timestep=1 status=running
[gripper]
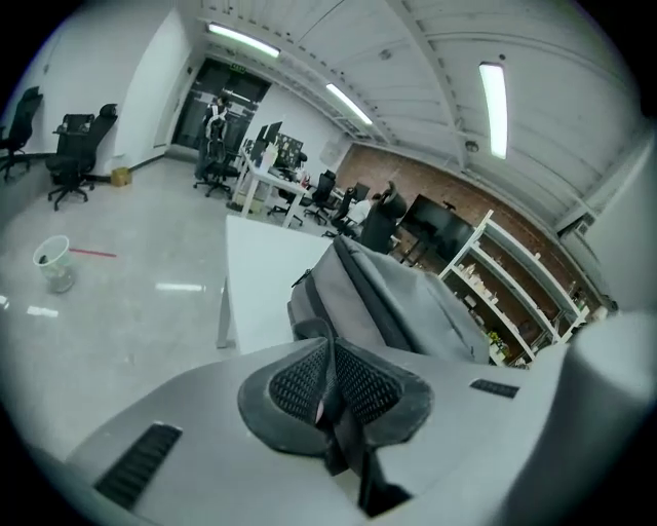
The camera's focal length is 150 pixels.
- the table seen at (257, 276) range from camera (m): 0.3
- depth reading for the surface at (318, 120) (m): 3.7
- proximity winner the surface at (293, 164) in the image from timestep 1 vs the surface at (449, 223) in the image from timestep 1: surface at (293, 164) in the image from timestep 1
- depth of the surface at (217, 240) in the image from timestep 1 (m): 1.4
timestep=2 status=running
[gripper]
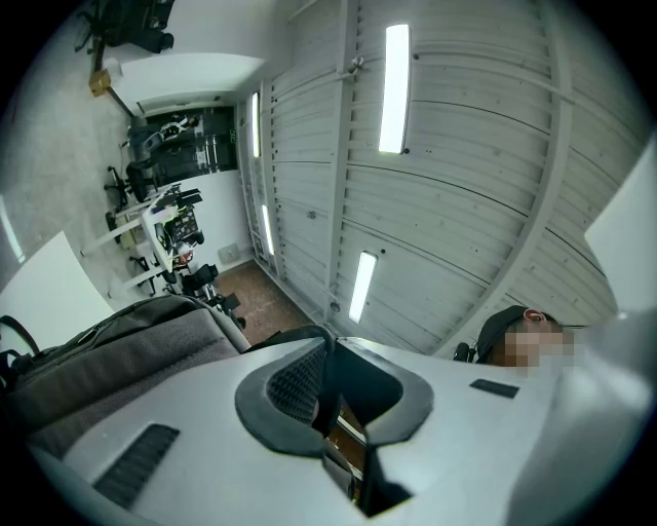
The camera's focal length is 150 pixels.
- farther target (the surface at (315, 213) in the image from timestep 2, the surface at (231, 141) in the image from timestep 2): surface at (231, 141) in the image from timestep 2
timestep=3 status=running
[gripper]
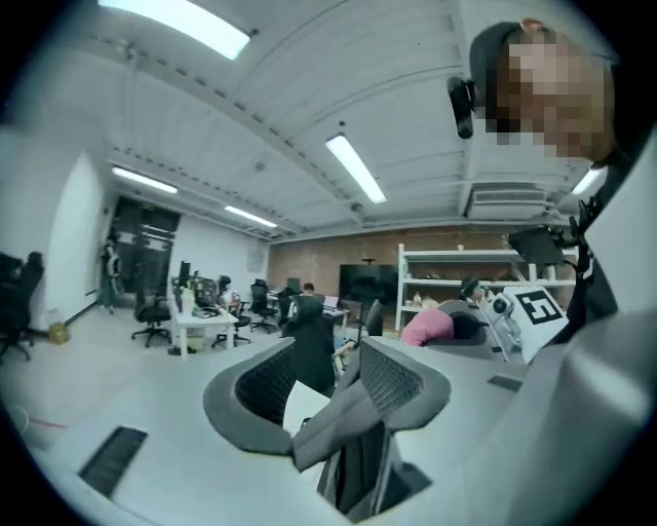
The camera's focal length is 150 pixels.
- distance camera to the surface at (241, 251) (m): 4.5
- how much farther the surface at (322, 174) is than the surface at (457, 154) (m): 0.9
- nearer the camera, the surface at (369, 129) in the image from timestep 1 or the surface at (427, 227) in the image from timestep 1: surface at (427, 227) in the image from timestep 1
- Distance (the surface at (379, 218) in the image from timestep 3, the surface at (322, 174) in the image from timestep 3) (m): 1.9
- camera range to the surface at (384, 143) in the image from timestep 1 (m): 3.6
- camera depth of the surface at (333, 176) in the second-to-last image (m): 1.8
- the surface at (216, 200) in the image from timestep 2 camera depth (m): 3.7
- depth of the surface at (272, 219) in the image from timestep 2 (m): 3.7
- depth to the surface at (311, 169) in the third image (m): 2.1
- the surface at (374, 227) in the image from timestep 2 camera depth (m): 2.0
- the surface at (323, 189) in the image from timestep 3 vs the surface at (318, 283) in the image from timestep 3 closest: surface at (323, 189) in the image from timestep 3
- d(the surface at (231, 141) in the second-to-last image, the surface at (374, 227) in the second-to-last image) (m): 4.7
